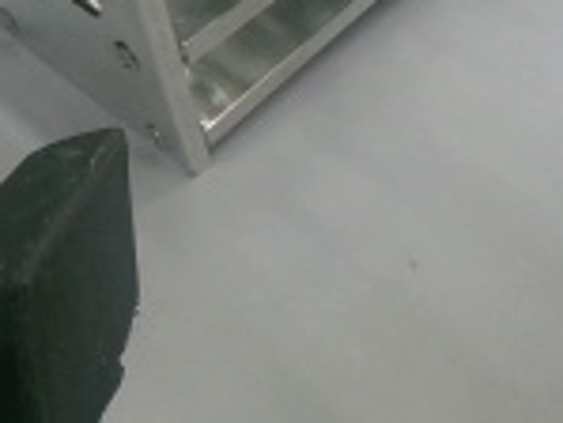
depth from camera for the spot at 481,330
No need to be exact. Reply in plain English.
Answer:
Around 7 inches.
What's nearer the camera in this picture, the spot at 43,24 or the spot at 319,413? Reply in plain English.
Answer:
The spot at 319,413 is closest.
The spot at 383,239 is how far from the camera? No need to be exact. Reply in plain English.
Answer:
The camera is 8 inches from the spot at 383,239.
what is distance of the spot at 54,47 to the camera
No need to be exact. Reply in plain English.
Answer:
Depth: 9 inches.
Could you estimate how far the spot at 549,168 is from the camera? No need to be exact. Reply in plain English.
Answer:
It's 8 inches away.
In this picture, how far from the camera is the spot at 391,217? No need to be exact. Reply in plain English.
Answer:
8 inches, roughly.
